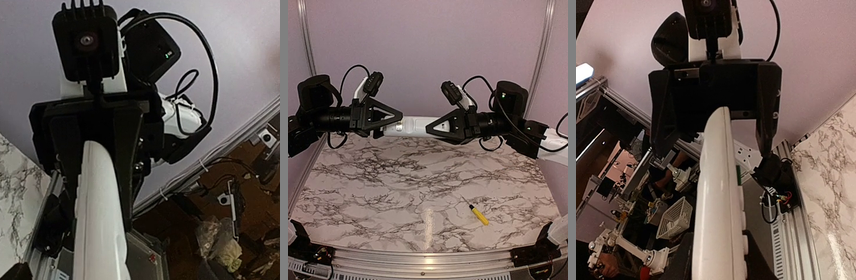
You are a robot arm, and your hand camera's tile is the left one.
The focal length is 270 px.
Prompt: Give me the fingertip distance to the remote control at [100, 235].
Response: Roughly 0.017 meters.

